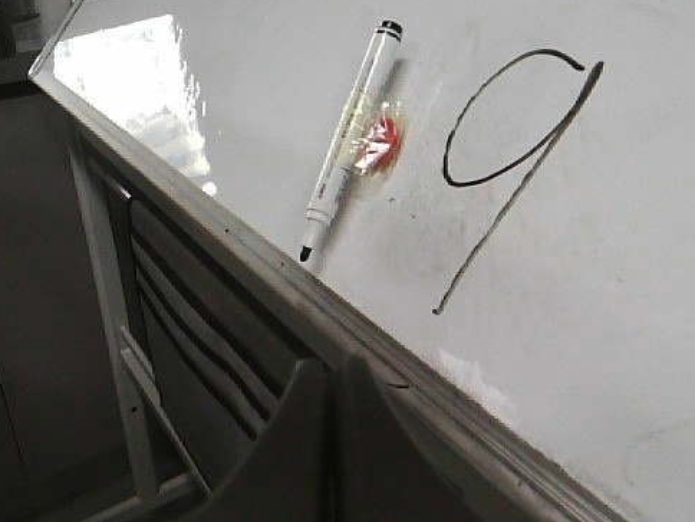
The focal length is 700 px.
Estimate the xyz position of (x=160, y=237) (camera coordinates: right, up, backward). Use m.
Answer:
(-0.170, 0.021, -0.636)

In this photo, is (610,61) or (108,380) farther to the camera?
(108,380)

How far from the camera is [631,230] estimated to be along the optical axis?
26.8 centimetres

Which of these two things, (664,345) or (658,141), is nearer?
(664,345)

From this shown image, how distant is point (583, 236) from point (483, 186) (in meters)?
0.057

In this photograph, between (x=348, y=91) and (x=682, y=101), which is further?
(x=348, y=91)

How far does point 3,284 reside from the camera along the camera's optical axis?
1088 millimetres

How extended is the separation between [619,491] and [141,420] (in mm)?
1073

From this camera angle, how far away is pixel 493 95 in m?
0.337

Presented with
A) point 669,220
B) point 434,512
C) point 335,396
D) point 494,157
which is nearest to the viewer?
point 434,512

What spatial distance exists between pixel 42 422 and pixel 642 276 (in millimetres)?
1173

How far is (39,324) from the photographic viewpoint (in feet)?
3.751

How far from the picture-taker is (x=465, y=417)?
279 millimetres

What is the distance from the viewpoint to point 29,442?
1217 millimetres

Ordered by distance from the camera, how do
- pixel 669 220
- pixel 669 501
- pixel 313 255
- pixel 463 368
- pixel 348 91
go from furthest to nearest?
pixel 348 91 → pixel 313 255 → pixel 463 368 → pixel 669 220 → pixel 669 501

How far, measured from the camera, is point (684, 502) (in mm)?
224

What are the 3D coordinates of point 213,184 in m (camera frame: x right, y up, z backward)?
(-0.091, 0.052, -0.474)

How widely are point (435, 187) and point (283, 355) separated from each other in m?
0.153

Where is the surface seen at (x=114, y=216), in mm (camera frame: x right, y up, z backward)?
(-325, 62, -972)

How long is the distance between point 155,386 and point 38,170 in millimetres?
368

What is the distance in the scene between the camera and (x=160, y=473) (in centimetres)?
129.7

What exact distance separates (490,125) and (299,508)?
0.925 feet

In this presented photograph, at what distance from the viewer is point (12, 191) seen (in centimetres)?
103.3
